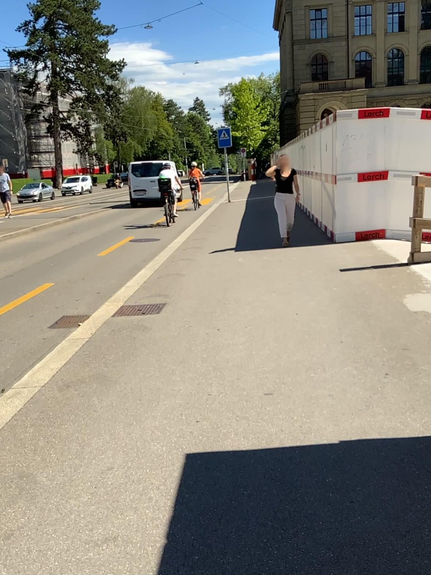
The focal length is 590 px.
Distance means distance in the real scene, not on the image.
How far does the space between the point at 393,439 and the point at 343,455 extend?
31 cm

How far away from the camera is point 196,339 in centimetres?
494

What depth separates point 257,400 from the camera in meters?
3.65

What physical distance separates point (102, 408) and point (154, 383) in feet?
1.56

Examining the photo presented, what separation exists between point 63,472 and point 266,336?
2378mm

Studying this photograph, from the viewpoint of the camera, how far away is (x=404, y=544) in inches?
86.9

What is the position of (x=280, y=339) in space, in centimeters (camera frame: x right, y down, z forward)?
(52, 42, 481)

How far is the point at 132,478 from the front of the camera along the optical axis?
281 centimetres

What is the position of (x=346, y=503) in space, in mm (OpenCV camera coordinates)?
(556, 916, 2498)

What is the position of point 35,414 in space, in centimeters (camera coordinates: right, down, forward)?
(-112, 79, 365)

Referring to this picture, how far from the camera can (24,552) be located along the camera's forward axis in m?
2.30

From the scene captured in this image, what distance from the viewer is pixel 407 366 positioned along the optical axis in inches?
156

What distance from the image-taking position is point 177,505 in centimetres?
255

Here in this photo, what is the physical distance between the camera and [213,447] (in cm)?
307

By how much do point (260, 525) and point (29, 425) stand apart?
171cm

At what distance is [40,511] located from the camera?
258cm

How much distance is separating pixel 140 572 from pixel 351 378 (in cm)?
214
